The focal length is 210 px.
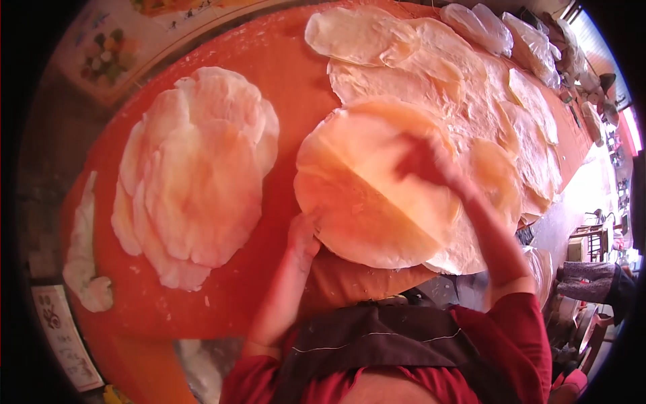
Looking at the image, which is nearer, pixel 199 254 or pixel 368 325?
pixel 368 325

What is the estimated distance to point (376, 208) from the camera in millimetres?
393

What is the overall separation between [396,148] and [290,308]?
31.8 cm

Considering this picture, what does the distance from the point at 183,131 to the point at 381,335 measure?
61.1cm

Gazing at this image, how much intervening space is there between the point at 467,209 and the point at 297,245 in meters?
0.28

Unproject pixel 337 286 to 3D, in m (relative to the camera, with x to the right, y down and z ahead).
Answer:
(0.012, 0.171, 0.398)

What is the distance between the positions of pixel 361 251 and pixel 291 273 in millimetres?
133

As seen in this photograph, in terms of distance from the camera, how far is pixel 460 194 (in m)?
0.25

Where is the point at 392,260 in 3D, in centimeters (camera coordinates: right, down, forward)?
(11.4, 10.8, 36.3)

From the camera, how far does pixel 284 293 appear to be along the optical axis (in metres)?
0.32

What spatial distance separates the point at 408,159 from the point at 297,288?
28.0 cm

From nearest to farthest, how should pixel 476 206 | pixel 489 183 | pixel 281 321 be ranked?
pixel 476 206, pixel 281 321, pixel 489 183

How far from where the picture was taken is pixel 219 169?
1.316 ft

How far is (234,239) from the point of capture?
40.3cm

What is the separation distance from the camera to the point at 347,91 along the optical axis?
1.489ft

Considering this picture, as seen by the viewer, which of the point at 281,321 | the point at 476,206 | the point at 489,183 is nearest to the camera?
the point at 476,206

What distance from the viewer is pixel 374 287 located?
0.39 metres

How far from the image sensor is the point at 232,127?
41.5 centimetres

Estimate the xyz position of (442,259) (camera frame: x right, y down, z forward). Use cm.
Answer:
(24.3, 12.4, 39.3)

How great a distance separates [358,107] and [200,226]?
1.470 ft

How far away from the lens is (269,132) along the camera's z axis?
424 mm

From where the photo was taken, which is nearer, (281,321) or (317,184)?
(281,321)
